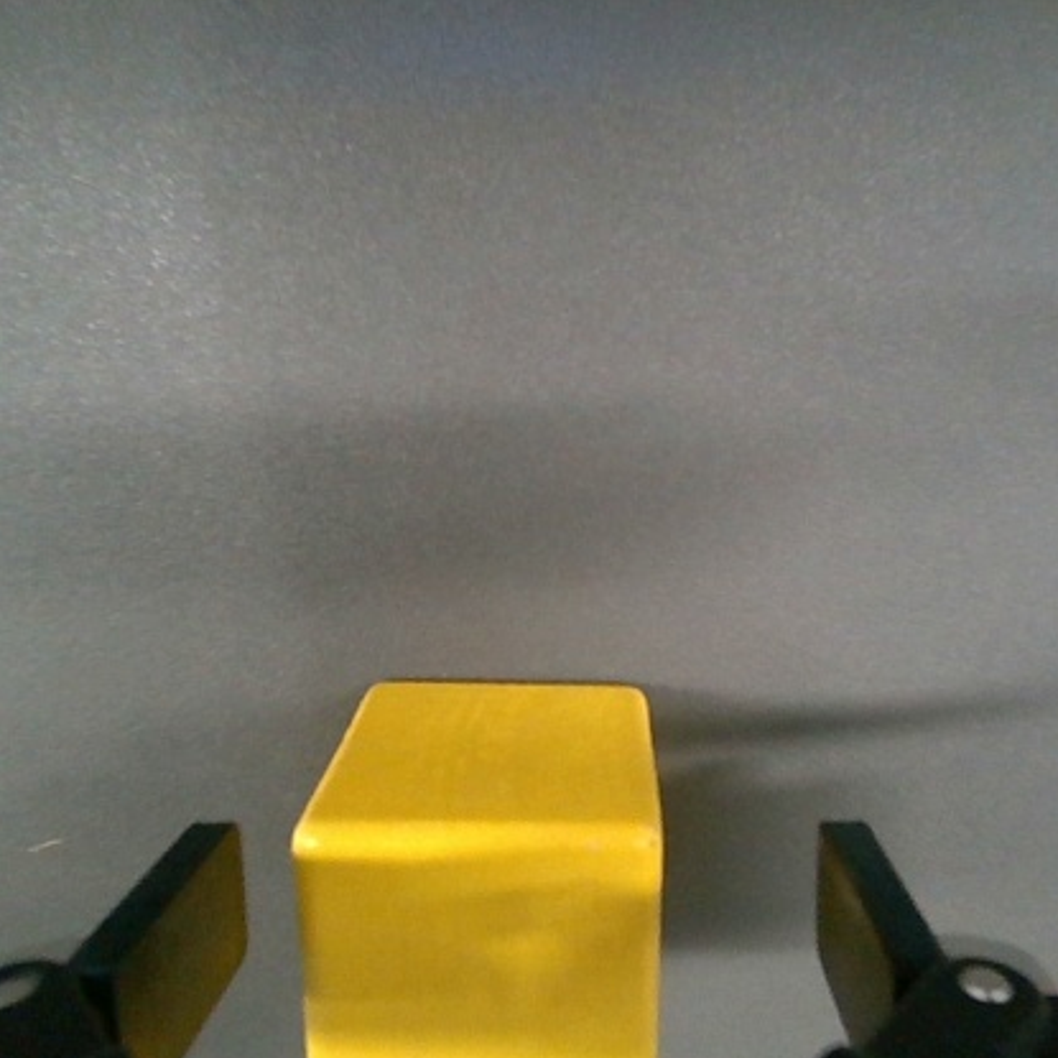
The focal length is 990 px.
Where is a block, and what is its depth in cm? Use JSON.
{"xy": [475, 847], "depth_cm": 12.6}
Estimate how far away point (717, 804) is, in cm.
18.0
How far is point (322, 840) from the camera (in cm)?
12.6
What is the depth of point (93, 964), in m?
0.11
